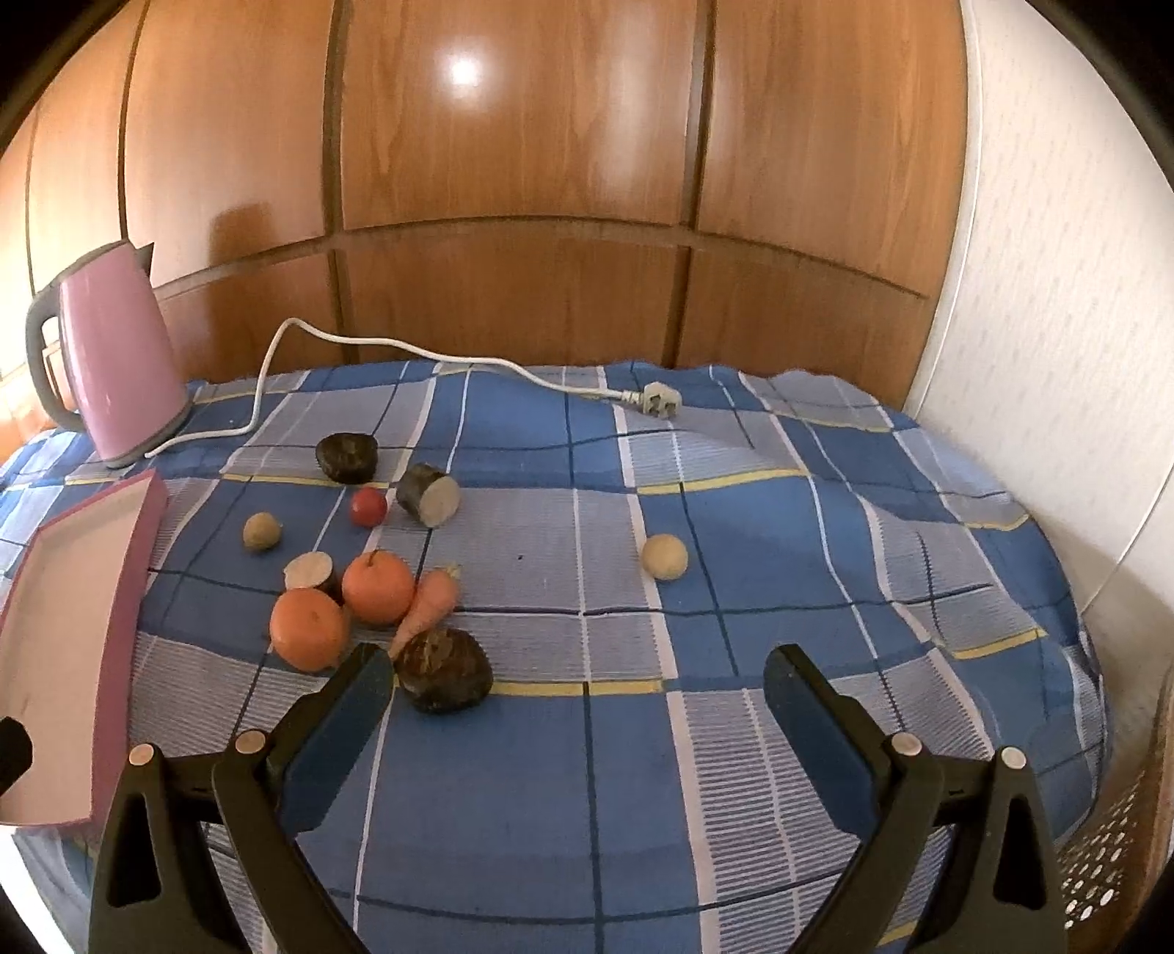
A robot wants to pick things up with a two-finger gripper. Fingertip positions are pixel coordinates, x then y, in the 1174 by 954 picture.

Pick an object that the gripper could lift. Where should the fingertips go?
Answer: [[230, 540], [310, 528]]

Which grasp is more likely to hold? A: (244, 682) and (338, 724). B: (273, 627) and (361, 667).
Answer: B

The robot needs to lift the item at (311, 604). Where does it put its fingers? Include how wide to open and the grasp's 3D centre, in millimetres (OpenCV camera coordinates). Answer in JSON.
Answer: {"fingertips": [[261, 626], [383, 659]], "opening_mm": 80, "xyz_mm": [-133, 67, 197]}

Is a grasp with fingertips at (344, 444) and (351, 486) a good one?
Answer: Yes

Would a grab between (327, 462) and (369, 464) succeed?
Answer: No

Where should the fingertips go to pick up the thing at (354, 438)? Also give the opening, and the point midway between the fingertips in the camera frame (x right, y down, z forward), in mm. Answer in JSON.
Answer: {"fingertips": [[314, 462], [384, 465]], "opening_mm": 63, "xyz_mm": [-175, -37, 312]}

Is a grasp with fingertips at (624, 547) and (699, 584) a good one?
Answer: Yes

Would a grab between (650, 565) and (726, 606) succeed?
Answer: No

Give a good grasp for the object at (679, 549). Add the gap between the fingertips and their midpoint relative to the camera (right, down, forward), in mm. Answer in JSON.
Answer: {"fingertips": [[608, 575], [709, 553]], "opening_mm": 70, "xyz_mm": [50, 31, 265]}

